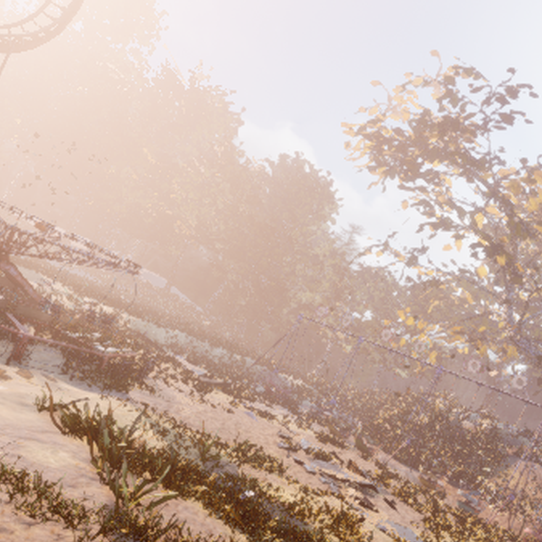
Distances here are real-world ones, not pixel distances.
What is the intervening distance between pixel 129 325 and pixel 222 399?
1117cm

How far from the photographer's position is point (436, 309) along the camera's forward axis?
64.5 meters

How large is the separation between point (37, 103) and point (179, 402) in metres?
68.2

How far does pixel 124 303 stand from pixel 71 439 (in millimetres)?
32264

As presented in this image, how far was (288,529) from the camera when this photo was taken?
10033mm

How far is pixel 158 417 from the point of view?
609 inches

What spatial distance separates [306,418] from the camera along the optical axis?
102ft

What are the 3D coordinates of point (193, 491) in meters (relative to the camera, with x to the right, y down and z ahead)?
(-1.61, 4.65, 10.30)

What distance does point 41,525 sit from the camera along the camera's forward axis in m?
6.92

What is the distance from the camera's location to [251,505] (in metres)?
10.2

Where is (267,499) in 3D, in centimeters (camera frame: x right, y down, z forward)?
(-8, 564, 1205)

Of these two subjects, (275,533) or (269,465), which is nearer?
(275,533)

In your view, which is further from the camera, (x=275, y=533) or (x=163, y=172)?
(x=163, y=172)

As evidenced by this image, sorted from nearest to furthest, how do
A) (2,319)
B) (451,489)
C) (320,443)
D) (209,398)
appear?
(2,319) < (209,398) < (320,443) < (451,489)

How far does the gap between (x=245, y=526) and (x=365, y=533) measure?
404cm

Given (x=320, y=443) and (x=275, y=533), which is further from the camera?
(x=320, y=443)

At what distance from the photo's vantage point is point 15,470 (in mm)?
7783

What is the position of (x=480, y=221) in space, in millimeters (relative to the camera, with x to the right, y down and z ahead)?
(18876, -4162, 47184)

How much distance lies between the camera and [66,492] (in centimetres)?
785

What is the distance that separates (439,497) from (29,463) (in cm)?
2178

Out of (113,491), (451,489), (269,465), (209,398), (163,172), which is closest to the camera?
(113,491)

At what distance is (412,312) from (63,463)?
61.4 m

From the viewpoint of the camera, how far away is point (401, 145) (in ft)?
135
